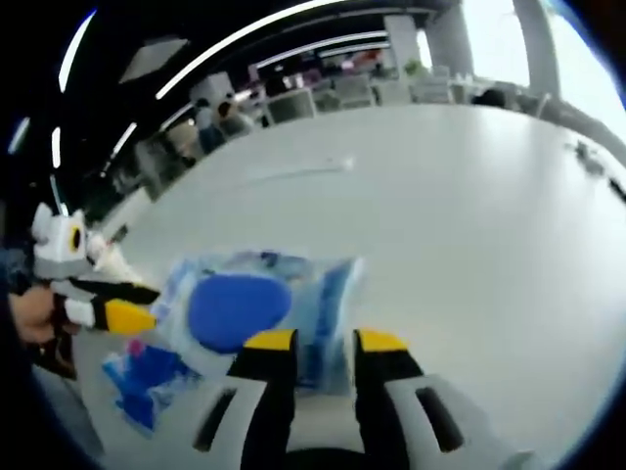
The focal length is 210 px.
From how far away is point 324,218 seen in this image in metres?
0.23

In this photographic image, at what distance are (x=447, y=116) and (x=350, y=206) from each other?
514mm

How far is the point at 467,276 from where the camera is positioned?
0.13 meters

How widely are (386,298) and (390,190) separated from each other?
145 millimetres

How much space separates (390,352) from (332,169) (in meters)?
0.29

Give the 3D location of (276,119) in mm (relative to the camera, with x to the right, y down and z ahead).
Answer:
(-420, -1062, 1616)

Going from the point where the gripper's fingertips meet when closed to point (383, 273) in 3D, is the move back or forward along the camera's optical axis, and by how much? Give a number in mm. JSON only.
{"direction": "forward", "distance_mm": 32}

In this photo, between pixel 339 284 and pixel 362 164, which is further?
pixel 362 164

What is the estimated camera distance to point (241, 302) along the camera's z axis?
0.16 meters

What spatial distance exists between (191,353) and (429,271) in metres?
0.21

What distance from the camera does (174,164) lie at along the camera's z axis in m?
3.77

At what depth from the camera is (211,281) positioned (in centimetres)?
18.5

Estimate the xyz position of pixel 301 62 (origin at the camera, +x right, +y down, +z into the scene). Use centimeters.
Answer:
(-32.0, -262.8, 226.3)

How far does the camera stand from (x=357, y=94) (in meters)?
2.29

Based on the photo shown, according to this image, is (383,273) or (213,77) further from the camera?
(213,77)

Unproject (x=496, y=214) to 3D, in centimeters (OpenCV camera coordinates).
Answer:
(18.6, -2.5, 16.5)

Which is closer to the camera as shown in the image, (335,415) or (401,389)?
(401,389)

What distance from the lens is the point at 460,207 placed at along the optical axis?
18.9 centimetres

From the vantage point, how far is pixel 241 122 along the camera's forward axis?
2.30 meters

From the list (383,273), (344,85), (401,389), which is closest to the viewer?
(401,389)

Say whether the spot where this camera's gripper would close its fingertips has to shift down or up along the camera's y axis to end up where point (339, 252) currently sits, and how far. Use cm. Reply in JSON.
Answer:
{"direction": "up", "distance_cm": 4.3}

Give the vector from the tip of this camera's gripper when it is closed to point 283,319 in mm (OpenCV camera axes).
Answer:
(-40, 3, 11)

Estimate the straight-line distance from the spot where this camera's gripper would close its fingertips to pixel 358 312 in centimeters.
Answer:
2.0

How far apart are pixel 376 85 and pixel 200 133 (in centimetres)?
277.3

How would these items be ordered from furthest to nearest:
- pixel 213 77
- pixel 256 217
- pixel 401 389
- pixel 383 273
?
pixel 213 77 > pixel 256 217 > pixel 383 273 > pixel 401 389

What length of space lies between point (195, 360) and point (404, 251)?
198 mm

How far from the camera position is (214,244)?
256mm
